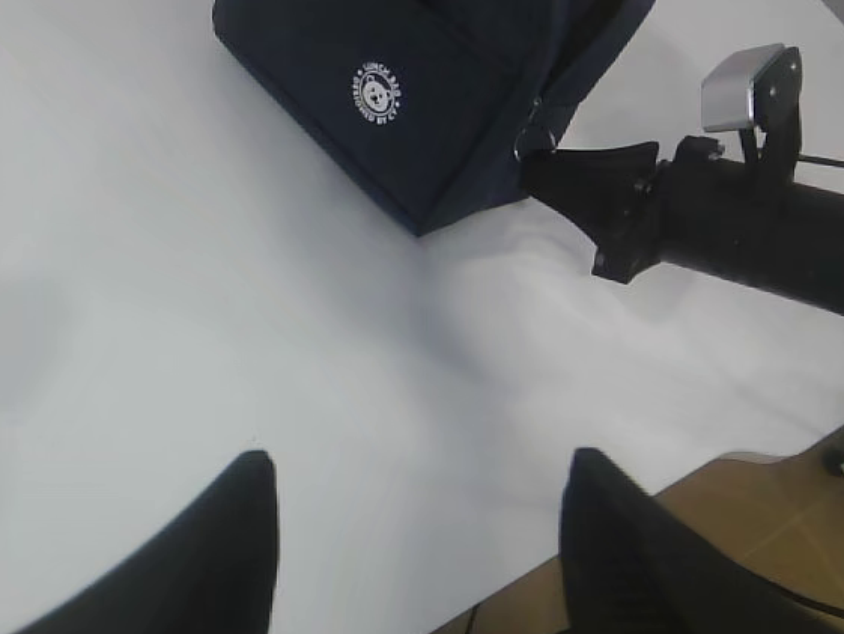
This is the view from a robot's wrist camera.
Q1. Check the distance from my fingertips to the bag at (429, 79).
A1. Distance is 29.4cm.

Q2. How far from the tips of my gripper is the small round white logo?
A2. About 32.2cm straight-line.

